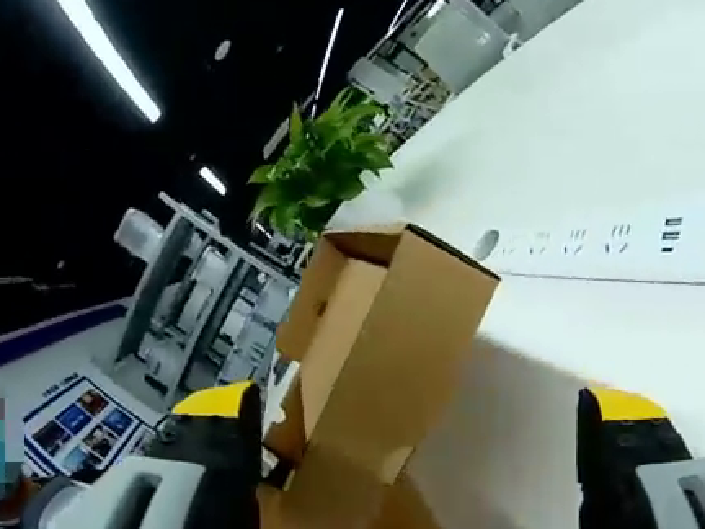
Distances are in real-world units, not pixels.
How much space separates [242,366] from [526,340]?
2.601m

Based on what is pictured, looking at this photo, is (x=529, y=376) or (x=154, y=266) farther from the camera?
(x=154, y=266)

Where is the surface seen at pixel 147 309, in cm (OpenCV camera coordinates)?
(-182.5, 42.3, 264.3)

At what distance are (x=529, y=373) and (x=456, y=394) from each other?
0.081m

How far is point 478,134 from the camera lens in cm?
58.2

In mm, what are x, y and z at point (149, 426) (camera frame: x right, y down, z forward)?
(-1480, 1158, 1934)

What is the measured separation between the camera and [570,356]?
0.585ft

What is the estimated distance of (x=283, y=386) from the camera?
959mm

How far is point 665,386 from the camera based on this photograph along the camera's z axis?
0.107m

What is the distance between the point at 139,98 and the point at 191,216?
98.8 cm

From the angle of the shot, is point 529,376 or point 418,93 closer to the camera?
point 529,376

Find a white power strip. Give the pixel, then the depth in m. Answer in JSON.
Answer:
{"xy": [601, 244], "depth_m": 0.196}

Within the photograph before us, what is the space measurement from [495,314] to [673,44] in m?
0.327

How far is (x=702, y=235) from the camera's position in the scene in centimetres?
11.4

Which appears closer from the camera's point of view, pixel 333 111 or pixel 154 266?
pixel 333 111

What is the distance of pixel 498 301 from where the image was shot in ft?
0.936

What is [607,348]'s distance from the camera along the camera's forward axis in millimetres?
153

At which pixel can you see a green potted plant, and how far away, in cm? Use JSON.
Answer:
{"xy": [320, 165], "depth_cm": 66.0}

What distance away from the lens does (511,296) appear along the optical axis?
0.270 meters
